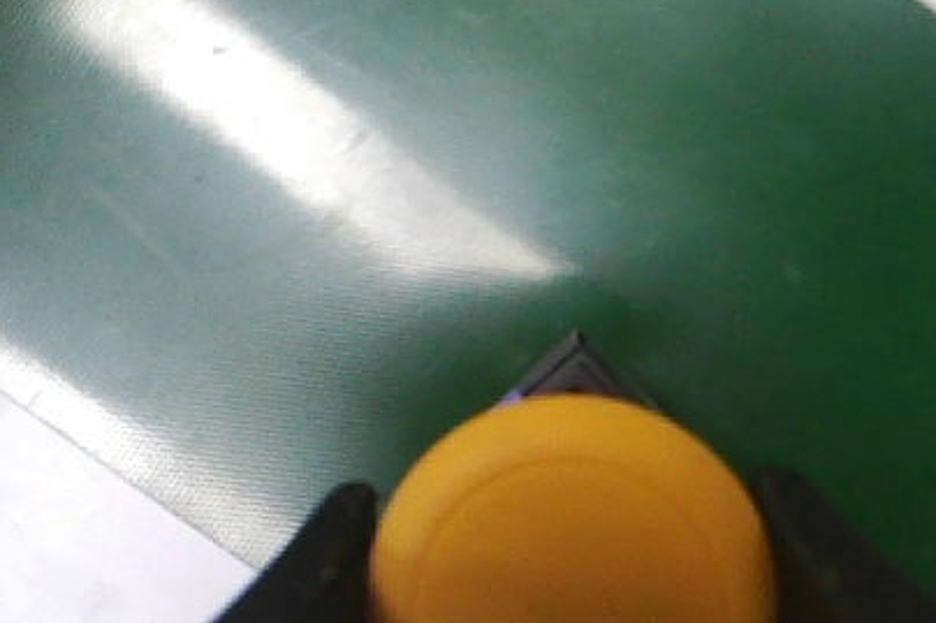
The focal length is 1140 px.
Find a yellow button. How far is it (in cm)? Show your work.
Position in the image: (573, 594)
Endpoints: (374, 607), (772, 607)
Size in pixels = 772 − 374 = 398 px
Actual size ≈ 3.4 cm
Depth = focal length × actual size ÷ size in pixels = 1140 × 3.4 ÷ 398 = 9.7 cm
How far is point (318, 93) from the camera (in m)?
0.203
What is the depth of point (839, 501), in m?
0.200
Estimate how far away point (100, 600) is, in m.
0.267
